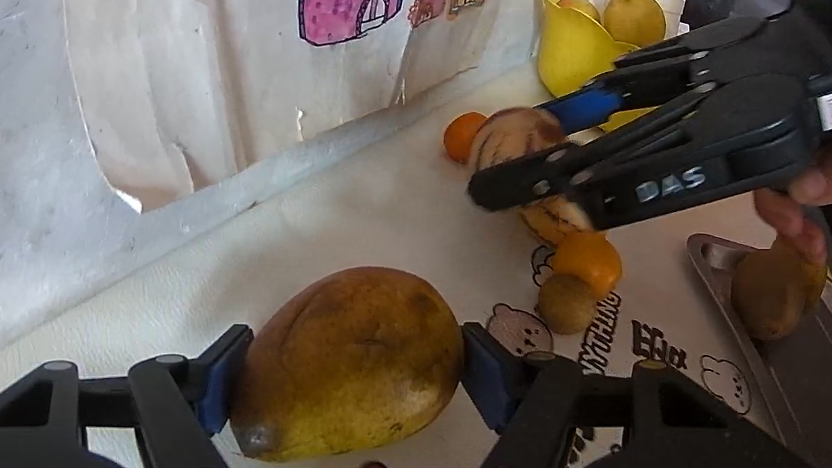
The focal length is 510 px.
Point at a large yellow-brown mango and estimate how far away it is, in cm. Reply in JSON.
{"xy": [349, 352], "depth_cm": 11.6}
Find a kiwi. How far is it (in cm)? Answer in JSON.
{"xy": [565, 305], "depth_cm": 20.6}
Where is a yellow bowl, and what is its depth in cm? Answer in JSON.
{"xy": [572, 55], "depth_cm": 41.9}
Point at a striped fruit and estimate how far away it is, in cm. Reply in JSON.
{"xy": [516, 135], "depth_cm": 20.8}
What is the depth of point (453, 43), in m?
0.330
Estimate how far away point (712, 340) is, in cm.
23.3
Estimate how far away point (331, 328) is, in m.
0.119
